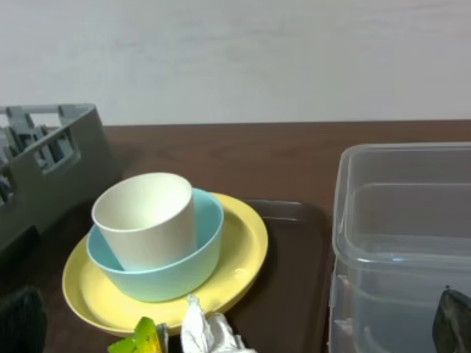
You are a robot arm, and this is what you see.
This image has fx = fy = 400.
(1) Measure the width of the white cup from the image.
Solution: Maybe 67 mm.
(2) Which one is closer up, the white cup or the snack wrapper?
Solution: The snack wrapper is the nearer one.
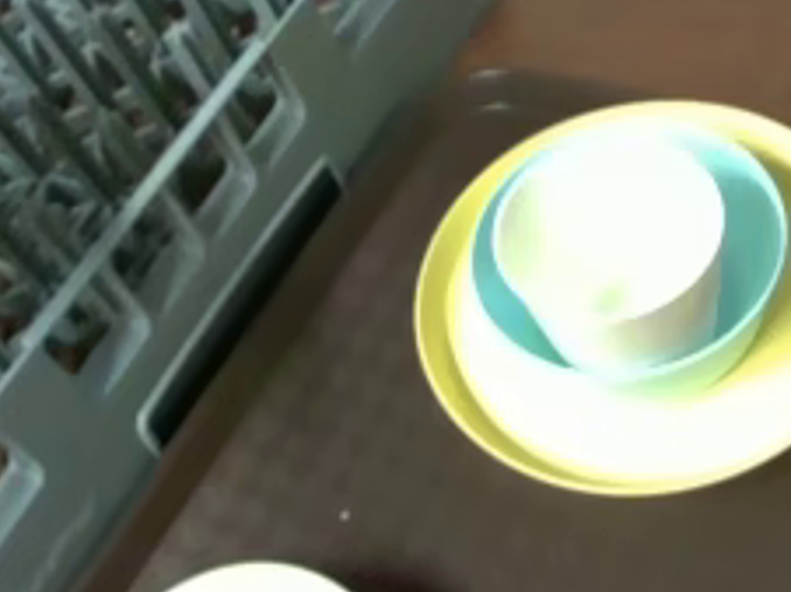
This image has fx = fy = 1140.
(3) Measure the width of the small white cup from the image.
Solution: Maybe 74 mm.
